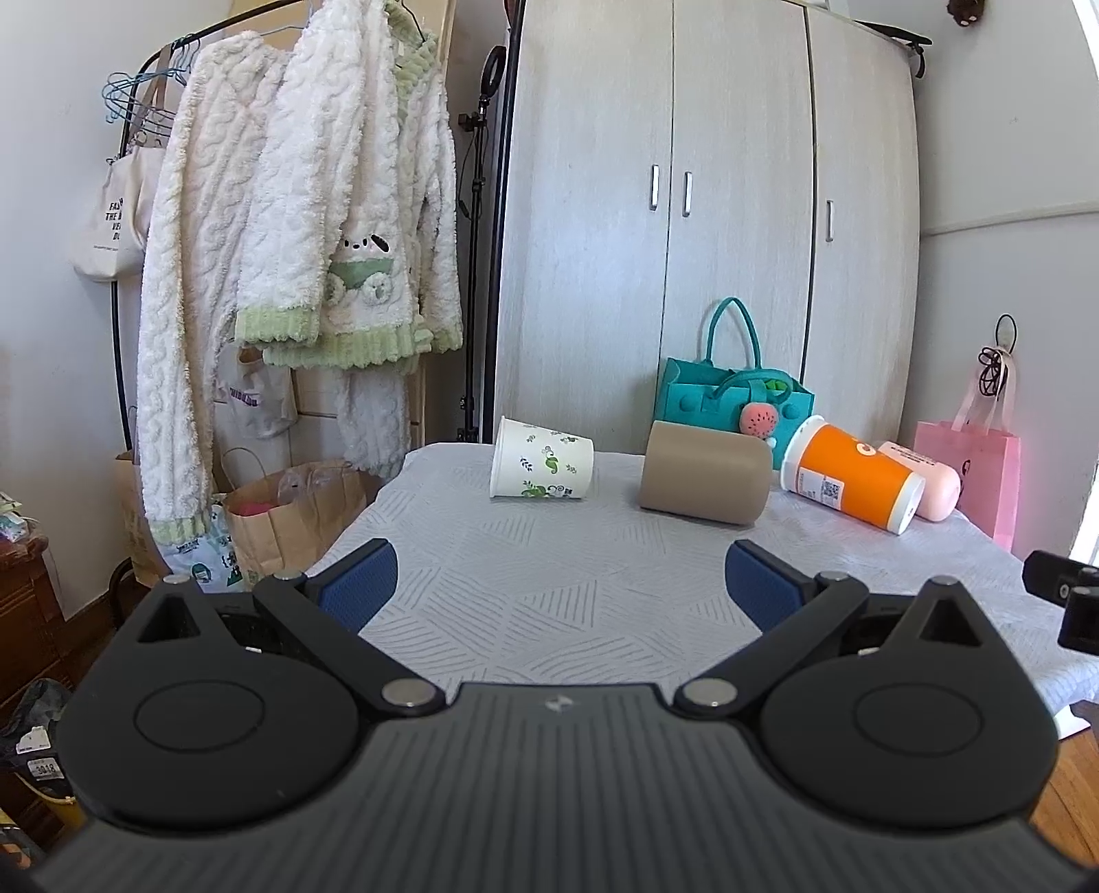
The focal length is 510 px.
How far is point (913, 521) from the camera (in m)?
0.421
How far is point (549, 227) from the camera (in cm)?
98.6
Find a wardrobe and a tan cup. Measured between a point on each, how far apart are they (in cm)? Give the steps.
Wardrobe: pixel (688, 153), depth ≈ 95.6 cm
Tan cup: pixel (700, 472), depth ≈ 39.4 cm
Difference in the image plane ≈ 63.2 cm
Depth difference = 95.6 - 39.4 = 56.2 cm
Distance = √(difference in the image plane² + depth difference²) = √(63.2² + 56.2²) = 84.6 cm
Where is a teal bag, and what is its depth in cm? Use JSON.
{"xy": [700, 395], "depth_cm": 87.8}
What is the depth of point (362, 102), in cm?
58.0
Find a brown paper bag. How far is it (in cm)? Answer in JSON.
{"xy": [288, 538], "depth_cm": 87.0}
